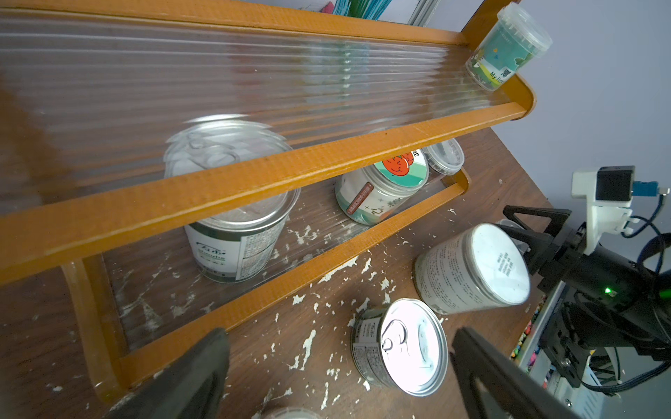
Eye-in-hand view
In its own camera frame, must the tool tip rise or drop to point straight at the tin at (399,342)? down
can u tell if the tin at (399,342) is left or right of gripper right
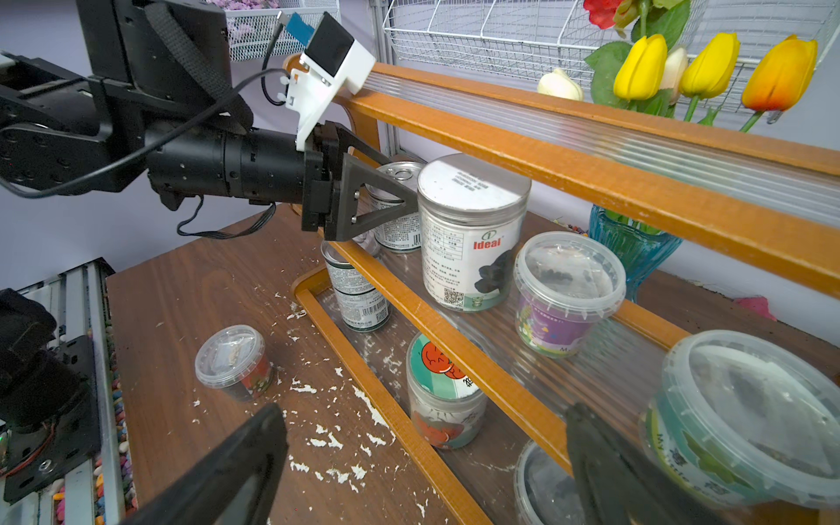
In its own camera frame, must the tool tip rise or drop to point straight at the white-lidded jar at (470,195)? up
can u tell if the lid at (229,356) is left or right of gripper left
